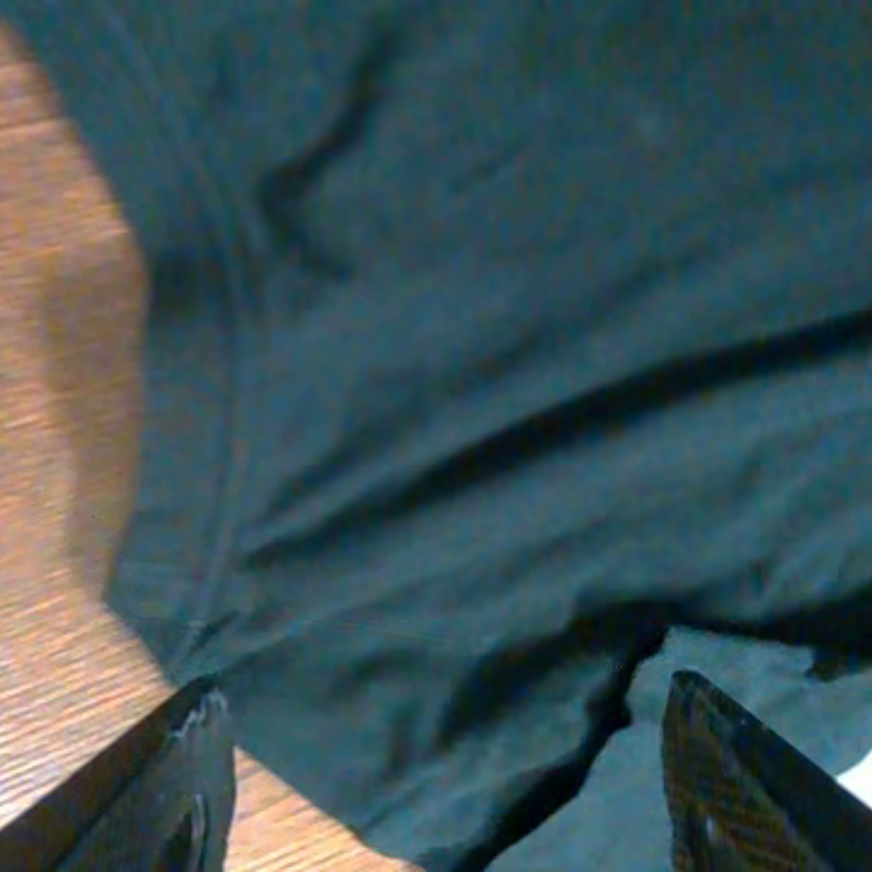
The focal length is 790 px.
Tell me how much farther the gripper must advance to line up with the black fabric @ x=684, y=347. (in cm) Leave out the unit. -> 12.9
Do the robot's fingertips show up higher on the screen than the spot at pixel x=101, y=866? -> yes
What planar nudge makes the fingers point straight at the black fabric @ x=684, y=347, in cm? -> right by 6.2, up by 0.1
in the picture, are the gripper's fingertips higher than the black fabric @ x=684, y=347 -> no
